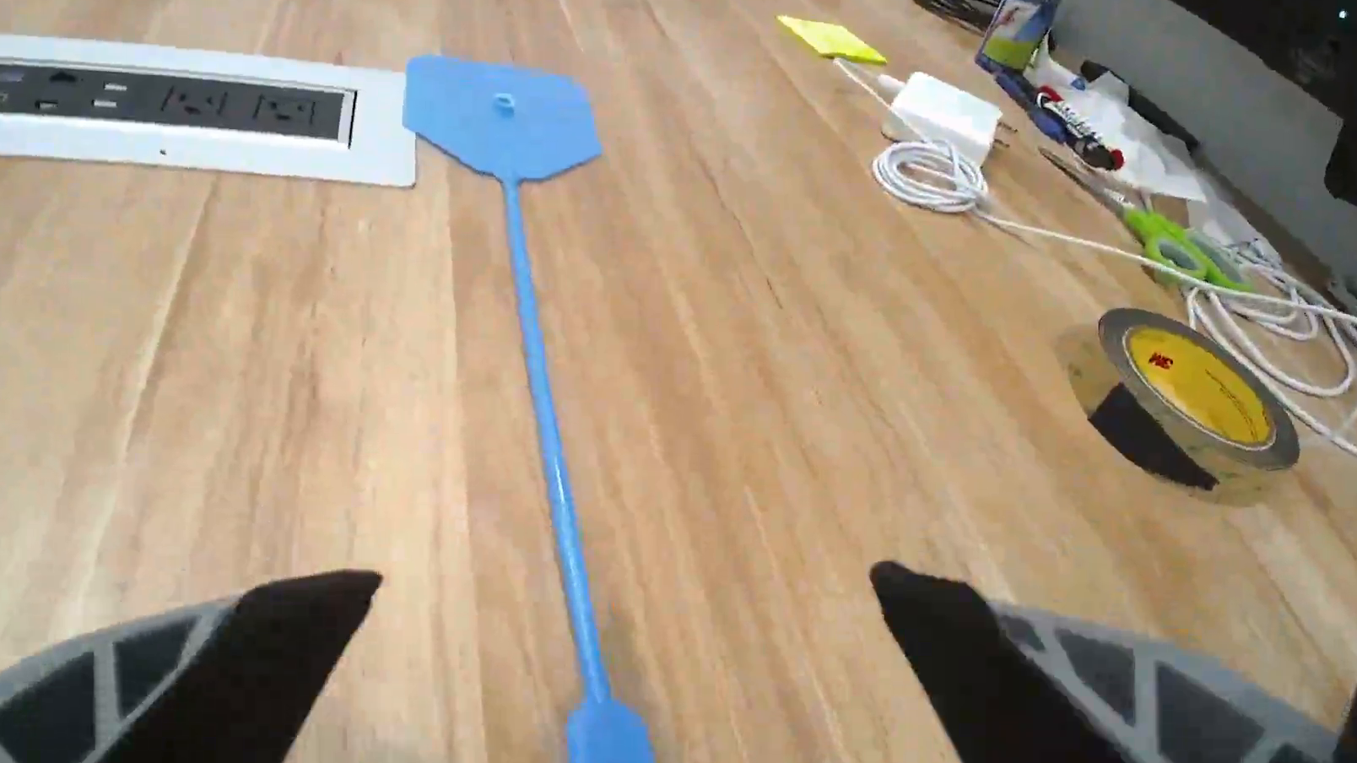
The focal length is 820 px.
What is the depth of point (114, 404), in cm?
24.1
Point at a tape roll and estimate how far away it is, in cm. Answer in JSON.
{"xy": [1163, 388], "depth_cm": 37.1}
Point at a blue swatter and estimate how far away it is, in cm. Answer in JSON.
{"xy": [518, 127], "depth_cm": 43.3}
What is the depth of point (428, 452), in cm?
25.9
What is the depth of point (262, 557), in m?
0.217
